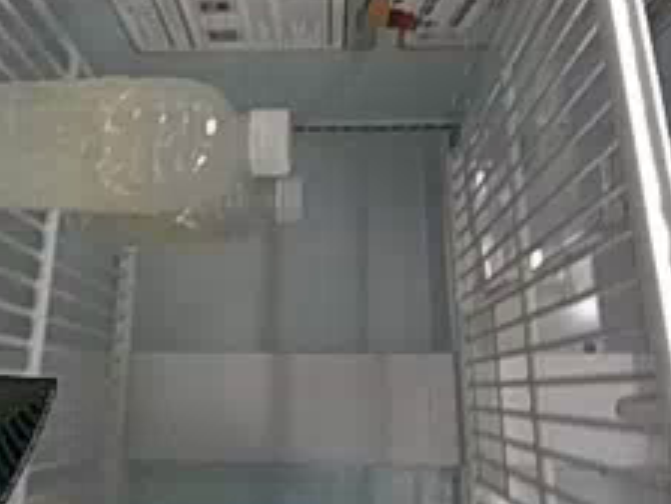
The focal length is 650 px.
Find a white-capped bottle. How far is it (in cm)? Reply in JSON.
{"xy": [136, 145], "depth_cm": 27.2}
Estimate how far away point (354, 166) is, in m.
0.585
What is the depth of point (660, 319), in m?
0.198
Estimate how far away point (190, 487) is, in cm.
50.9
